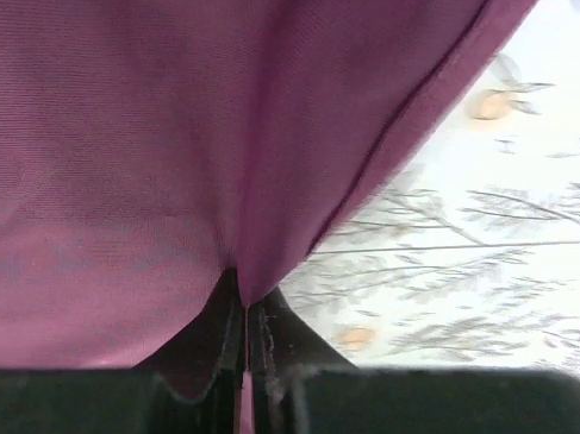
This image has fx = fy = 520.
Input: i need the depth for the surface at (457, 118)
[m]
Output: 0.116 m
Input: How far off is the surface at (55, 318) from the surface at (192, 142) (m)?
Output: 0.080 m
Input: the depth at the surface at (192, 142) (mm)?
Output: 113 mm
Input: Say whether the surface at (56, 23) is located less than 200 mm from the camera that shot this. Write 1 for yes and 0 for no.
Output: 1
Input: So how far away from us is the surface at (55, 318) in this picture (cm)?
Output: 15.3 cm
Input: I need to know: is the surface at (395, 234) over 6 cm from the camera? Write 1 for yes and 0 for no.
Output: 1
